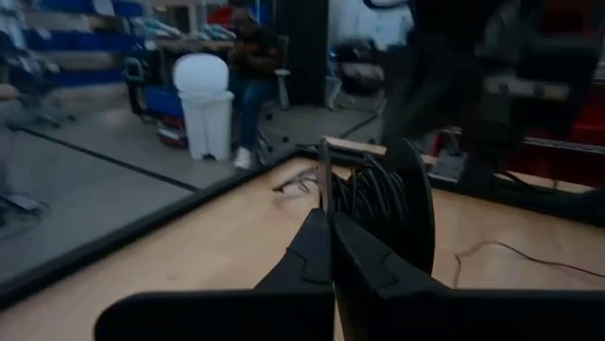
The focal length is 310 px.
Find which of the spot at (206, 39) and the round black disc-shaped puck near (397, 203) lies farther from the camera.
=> the spot at (206, 39)
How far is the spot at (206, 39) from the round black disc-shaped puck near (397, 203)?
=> 361cm
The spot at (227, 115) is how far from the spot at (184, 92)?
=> 39cm
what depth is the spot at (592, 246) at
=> 41cm
